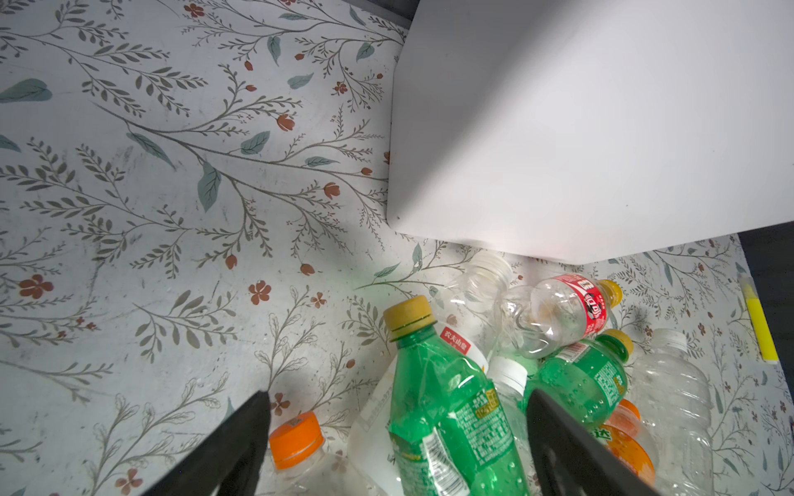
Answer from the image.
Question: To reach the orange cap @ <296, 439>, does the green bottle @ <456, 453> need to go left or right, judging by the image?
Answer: left

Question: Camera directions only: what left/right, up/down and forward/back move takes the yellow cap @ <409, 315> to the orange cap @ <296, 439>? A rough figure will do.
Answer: left: 3 in; down: 3 in; forward: 0 in

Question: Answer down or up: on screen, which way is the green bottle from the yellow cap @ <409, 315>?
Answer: down

